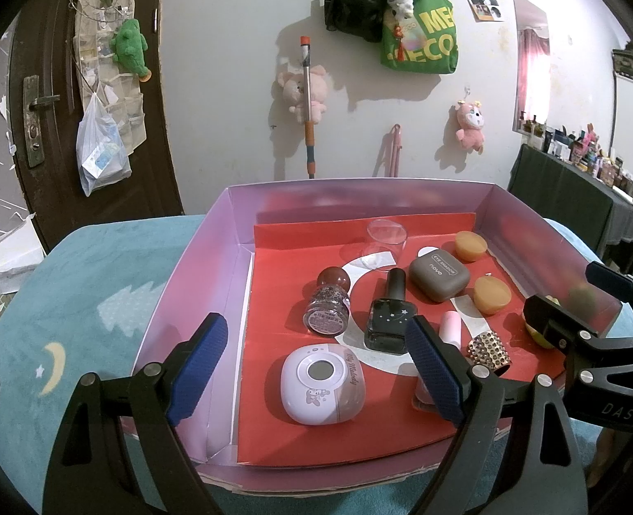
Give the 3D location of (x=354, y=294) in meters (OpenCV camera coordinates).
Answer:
(0.032, 0.031, 0.210)

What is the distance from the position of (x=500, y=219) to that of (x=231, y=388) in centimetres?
32.1

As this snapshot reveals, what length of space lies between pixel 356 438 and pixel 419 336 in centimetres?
7.3

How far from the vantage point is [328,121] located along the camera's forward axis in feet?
3.197

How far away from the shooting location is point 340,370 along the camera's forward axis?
126 millimetres

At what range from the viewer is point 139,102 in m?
0.661

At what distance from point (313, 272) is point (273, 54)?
1.023 metres

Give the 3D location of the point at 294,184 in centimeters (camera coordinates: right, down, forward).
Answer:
(-2.1, -7.0, 23.6)

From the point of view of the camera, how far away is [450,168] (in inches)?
42.65

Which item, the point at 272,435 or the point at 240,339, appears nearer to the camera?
the point at 272,435

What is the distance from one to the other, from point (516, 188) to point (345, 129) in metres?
1.010

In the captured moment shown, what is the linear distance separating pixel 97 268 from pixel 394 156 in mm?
1102

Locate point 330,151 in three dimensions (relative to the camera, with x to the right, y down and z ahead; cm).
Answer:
(6.2, -47.1, 105.8)

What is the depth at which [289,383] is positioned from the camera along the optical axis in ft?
0.403

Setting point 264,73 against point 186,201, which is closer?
point 264,73

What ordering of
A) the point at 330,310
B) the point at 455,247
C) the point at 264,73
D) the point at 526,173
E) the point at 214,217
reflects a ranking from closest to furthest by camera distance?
1. the point at 330,310
2. the point at 214,217
3. the point at 455,247
4. the point at 264,73
5. the point at 526,173

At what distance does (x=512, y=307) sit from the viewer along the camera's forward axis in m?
0.180

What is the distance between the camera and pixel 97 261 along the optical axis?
9.80 inches

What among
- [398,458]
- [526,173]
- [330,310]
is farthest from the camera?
[526,173]

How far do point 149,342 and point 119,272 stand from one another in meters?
0.210

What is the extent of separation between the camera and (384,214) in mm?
259

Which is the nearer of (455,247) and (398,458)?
(398,458)

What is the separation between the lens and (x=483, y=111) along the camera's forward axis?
0.882 m
